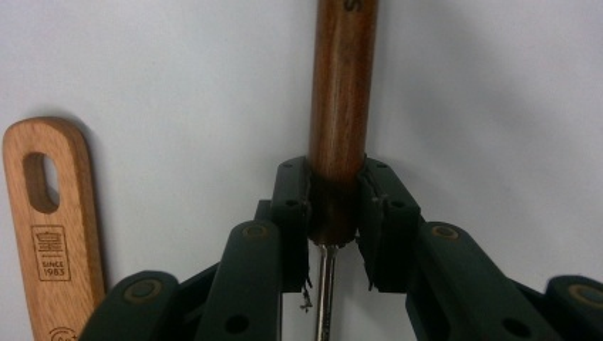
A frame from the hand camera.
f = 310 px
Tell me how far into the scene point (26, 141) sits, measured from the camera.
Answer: 10.1 centimetres, roughly.
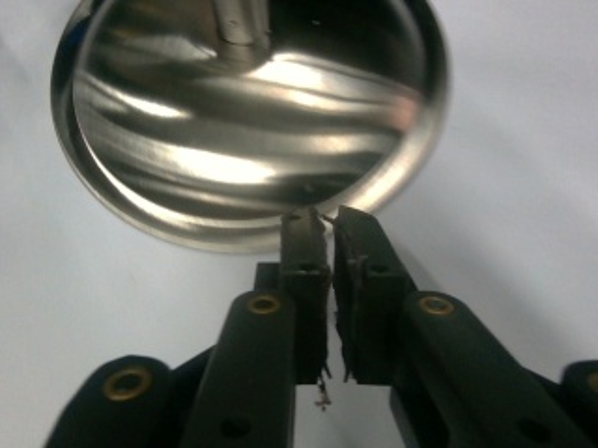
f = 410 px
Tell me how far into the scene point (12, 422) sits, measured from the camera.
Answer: 11.9 centimetres, roughly.
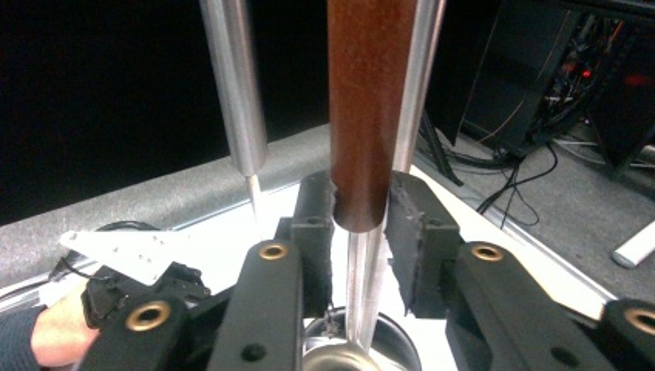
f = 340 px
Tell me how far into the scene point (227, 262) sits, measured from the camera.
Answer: 43.3 centimetres, roughly.
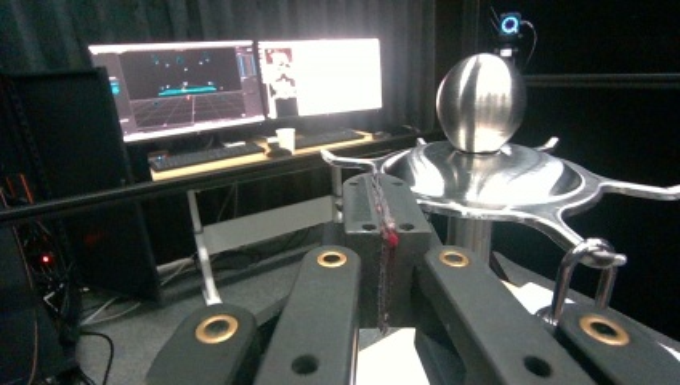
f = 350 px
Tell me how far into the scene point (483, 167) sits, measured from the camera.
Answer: 12.8 centimetres, roughly.
